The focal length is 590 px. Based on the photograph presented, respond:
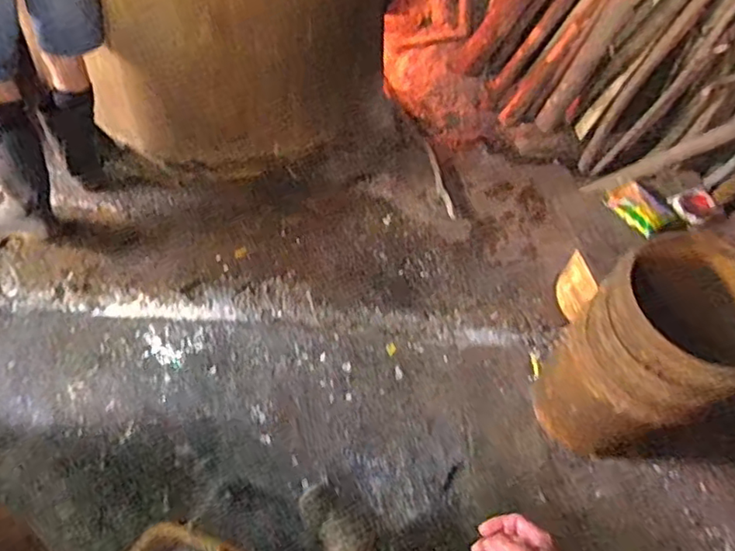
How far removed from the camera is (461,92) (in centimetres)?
232.5

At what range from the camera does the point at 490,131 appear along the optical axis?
86.14 inches

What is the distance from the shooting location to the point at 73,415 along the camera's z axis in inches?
56.66

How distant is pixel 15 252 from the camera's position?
5.661ft

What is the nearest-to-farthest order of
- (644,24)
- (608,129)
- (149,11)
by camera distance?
(149,11)
(644,24)
(608,129)

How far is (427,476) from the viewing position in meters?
1.460

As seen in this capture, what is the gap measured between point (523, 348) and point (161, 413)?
3.277 ft

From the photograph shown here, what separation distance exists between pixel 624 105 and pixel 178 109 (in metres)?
1.432

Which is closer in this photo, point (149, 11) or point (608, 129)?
point (149, 11)

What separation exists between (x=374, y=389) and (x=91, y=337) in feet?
2.535

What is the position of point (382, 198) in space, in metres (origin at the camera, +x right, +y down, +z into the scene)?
(0.048, -0.258, 1.960)

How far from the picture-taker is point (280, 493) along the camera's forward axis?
4.634ft

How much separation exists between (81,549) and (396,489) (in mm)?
739

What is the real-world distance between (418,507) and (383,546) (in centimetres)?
12.5

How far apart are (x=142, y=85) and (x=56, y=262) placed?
23.08 inches

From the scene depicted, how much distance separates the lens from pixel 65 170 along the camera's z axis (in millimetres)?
1713

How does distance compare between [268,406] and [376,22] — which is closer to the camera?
[268,406]

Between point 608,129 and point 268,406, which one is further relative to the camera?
point 608,129

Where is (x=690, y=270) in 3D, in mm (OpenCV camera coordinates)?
(675, -10, 1255)

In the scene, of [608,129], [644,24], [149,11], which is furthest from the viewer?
[608,129]

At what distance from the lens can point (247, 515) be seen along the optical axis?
137.4cm

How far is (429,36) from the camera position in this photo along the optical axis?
2.333m

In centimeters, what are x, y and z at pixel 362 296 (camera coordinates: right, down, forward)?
(-1.8, 6.4, 175.8)
